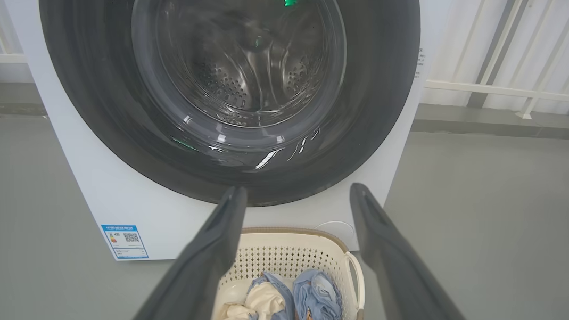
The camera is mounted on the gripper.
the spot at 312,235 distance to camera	22 inches
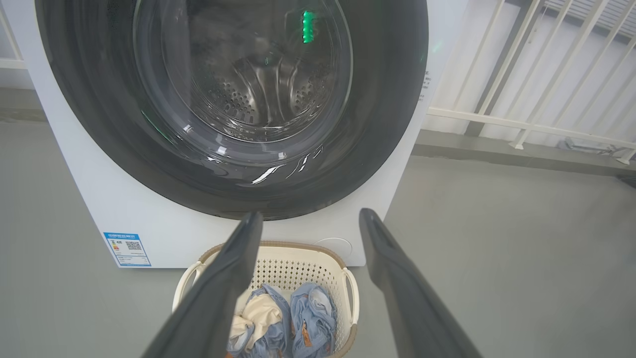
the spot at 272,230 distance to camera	20 inches
